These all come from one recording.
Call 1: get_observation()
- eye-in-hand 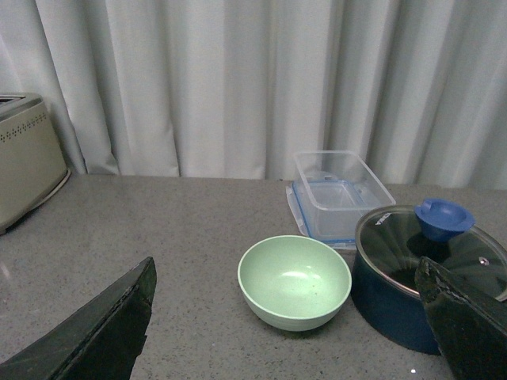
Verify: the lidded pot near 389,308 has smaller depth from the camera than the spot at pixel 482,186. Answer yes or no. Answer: yes
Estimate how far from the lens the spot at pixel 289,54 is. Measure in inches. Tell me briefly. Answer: It's 22.7 inches away.
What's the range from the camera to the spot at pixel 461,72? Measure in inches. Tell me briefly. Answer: 23.5 inches from the camera.
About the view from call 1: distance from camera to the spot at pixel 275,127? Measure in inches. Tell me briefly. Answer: Estimated at 25.9 inches.
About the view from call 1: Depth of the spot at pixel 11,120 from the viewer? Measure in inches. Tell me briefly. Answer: 21.0 inches or so.
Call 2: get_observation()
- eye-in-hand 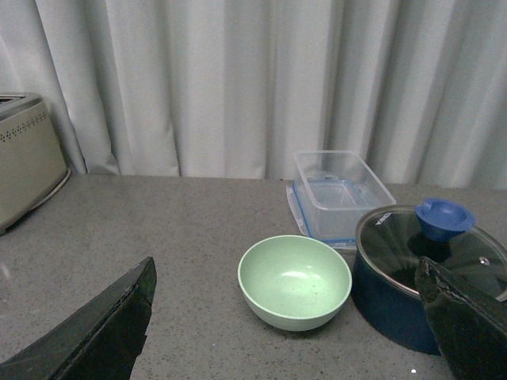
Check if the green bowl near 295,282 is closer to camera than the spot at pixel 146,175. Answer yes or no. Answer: yes
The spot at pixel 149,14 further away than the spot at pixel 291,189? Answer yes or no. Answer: no
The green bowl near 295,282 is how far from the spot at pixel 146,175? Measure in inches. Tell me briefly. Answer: 17.2 inches
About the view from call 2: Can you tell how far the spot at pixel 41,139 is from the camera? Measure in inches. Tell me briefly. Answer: The spot at pixel 41,139 sits about 23.9 inches away.
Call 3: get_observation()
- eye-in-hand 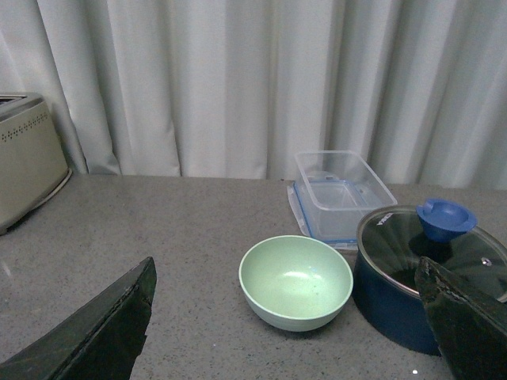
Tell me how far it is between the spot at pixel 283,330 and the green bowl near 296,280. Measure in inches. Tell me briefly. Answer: Somewhere around 3.0 inches.
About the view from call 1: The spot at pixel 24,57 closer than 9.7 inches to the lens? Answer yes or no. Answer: no
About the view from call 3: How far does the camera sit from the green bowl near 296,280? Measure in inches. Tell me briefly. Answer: About 17.3 inches.
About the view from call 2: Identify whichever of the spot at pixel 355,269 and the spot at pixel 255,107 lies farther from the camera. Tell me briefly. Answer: The more distant is the spot at pixel 255,107.
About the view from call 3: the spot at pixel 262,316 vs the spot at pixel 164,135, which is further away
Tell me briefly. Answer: the spot at pixel 164,135
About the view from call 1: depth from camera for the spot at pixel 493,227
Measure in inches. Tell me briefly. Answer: I'd say 22.5 inches.
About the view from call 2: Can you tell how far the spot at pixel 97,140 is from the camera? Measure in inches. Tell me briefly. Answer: Close to 26.1 inches.
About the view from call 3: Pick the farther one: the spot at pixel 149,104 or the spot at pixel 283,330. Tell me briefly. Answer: The spot at pixel 149,104 is more distant.
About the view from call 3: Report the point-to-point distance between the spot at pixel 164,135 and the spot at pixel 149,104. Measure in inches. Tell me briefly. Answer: approx 2.7 inches
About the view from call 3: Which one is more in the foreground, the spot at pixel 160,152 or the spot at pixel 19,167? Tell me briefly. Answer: The spot at pixel 19,167, by the look of it.
